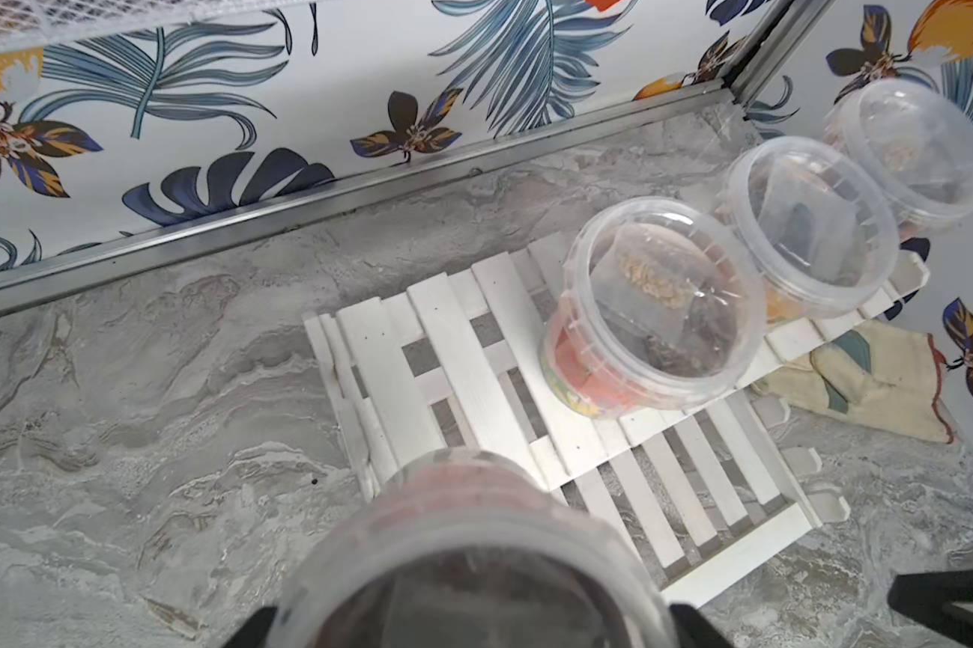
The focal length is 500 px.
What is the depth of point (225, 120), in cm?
44.8
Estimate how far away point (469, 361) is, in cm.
21.6
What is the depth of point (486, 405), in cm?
21.0
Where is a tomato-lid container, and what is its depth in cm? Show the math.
Pixel: (659, 319)
Edges: (562, 288), (759, 344)
Span in the image = √((759 - 562)² + (344 - 288)²) = 205 px
Physical span ≈ 6.8 cm
Distance = focal length × physical span / span in the image = 500 × 6.8 / 205 = 16.6 cm
